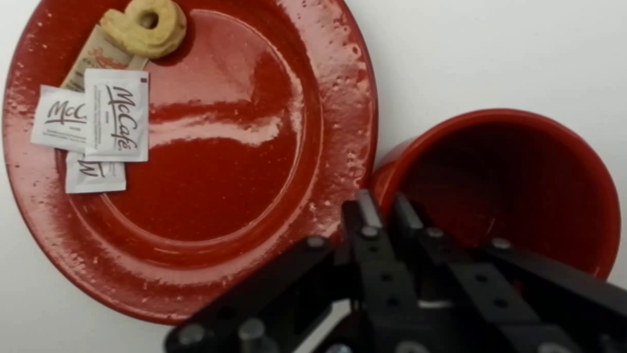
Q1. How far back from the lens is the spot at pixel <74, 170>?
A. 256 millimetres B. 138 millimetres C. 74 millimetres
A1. A

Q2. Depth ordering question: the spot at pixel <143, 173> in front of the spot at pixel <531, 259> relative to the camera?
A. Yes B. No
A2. B

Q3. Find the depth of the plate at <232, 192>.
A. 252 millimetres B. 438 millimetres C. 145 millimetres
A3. A

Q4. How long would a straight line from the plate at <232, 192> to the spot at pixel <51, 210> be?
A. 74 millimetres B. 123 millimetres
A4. B

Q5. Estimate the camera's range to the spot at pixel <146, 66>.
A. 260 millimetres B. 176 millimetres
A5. A

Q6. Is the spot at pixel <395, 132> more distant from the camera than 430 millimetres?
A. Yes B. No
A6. B

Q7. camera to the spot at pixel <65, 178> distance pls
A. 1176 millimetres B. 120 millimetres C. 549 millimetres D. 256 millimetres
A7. D

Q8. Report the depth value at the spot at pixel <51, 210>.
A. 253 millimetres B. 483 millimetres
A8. A

